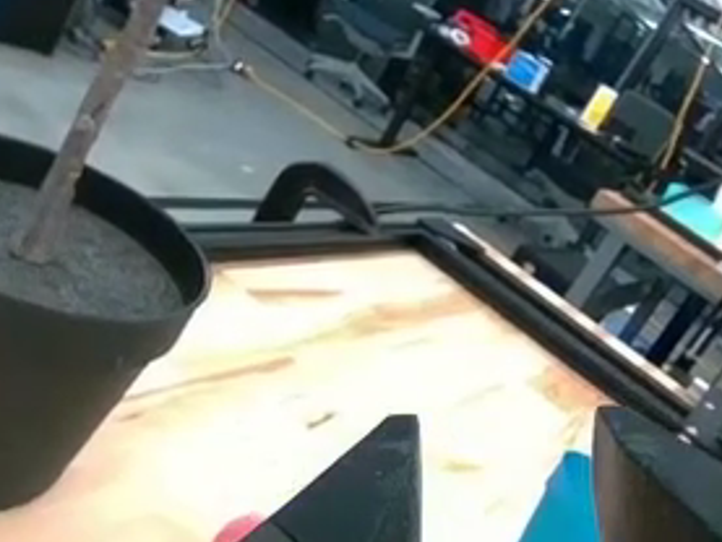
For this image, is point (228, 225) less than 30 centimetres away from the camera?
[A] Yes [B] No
B
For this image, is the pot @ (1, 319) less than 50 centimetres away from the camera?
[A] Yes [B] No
A
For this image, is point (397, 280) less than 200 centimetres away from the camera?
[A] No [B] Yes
B
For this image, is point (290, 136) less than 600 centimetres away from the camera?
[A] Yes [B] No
A
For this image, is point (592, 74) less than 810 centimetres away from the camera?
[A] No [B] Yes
B
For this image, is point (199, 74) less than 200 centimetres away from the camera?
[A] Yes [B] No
B
